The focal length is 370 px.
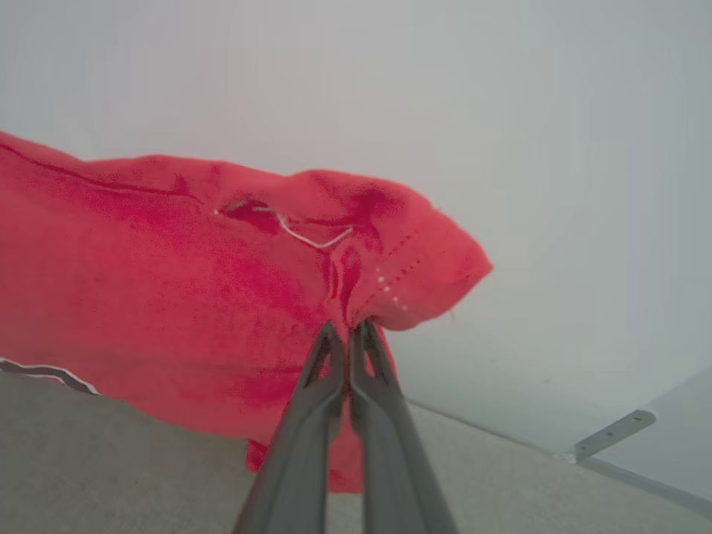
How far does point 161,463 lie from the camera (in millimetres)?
200

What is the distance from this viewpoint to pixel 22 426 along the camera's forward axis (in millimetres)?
203

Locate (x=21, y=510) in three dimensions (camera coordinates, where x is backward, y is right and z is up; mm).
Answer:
(-171, -179, -130)

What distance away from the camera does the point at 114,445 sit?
0.204 m

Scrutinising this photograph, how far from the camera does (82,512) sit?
17.5cm

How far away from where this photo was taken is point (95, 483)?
187 mm

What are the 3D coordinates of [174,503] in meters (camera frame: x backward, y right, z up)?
(-0.186, -0.100, -0.130)

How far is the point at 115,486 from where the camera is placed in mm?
187

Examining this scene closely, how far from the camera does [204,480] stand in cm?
19.8

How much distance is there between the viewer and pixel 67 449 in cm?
19.8

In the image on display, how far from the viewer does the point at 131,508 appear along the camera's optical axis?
0.593 feet

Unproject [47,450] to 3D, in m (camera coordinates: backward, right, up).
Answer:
(-0.195, -0.182, -0.108)

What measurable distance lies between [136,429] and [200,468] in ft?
0.163
